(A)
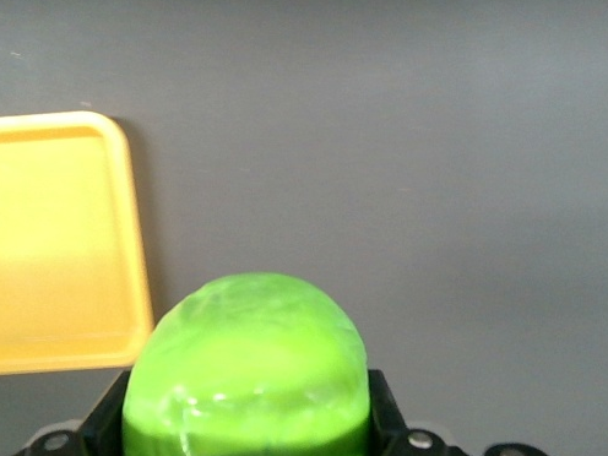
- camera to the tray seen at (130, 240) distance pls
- Depth: 46.5 centimetres.
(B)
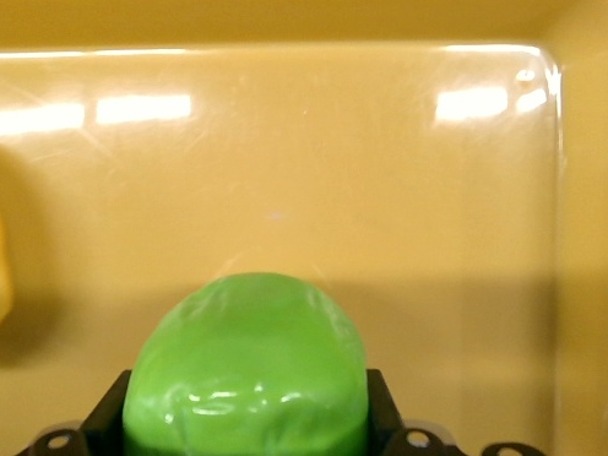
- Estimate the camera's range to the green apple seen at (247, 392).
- Maybe 11.2 centimetres.
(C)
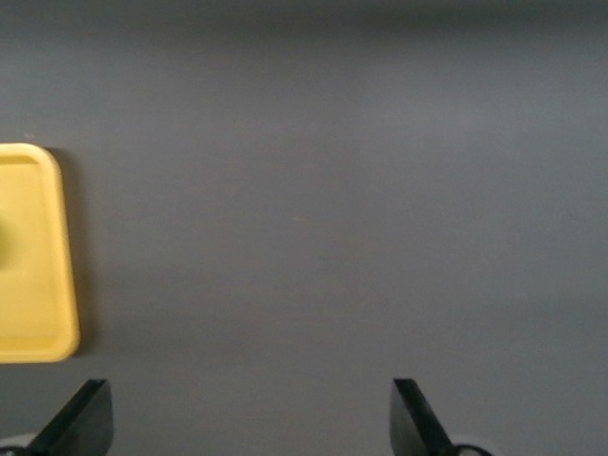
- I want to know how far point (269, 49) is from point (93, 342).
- It's about 42.1 centimetres.
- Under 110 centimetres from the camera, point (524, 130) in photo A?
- Yes.
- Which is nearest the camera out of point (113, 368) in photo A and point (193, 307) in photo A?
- Point (193, 307) in photo A, by the look of it.
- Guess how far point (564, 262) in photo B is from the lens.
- Maybe 19.9 centimetres.
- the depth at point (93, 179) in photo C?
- Around 55.3 centimetres.
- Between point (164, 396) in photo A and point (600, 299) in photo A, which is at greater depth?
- Looks like point (600, 299) in photo A.
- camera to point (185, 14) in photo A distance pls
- I'd estimate 45.0 centimetres.
